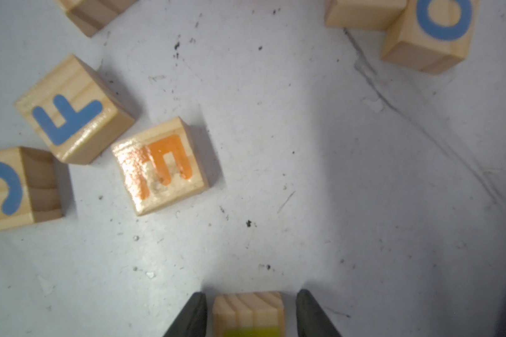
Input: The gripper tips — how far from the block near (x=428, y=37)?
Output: 13.2 centimeters.
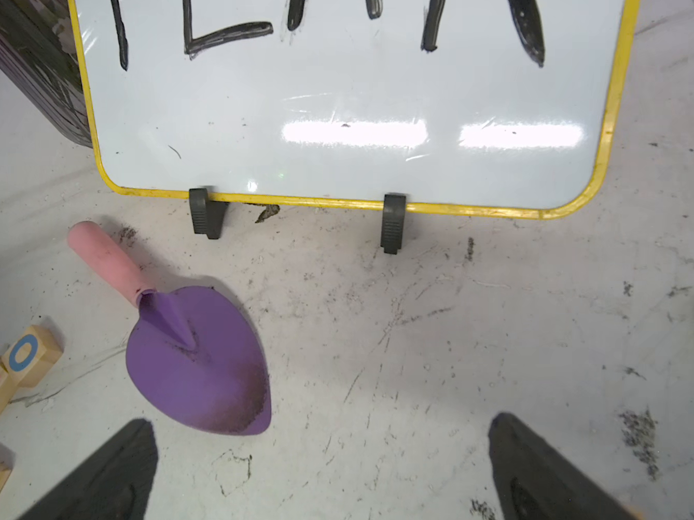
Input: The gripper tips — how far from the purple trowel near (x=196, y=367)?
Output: 14.3 centimeters.
